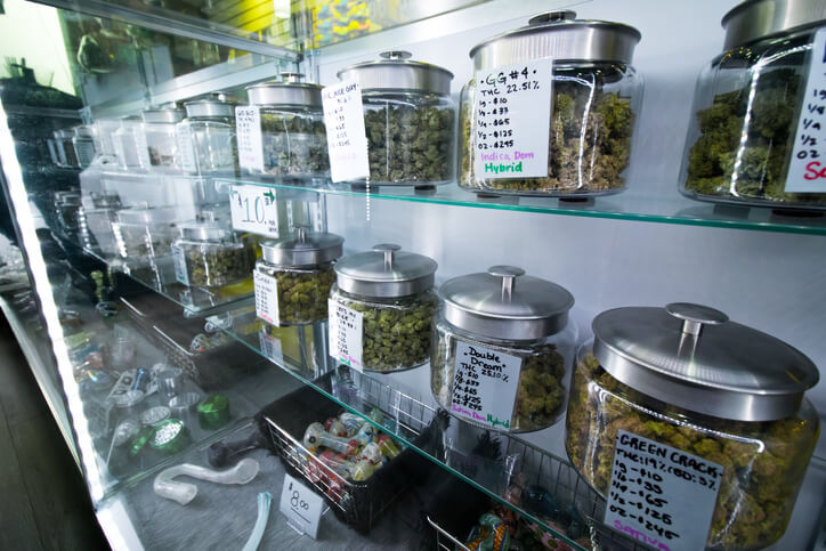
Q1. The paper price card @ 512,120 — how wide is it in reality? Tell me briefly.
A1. Looks like 71mm.

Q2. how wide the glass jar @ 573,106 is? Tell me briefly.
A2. Just about 172mm.

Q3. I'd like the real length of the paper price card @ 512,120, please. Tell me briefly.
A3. 107mm, roughly.

